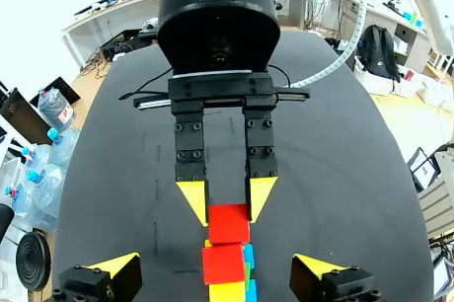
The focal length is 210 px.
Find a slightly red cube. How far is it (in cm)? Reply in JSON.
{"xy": [228, 221], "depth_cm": 16.2}
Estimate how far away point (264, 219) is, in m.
0.276
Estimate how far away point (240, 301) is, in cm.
15.6
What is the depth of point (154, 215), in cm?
29.8
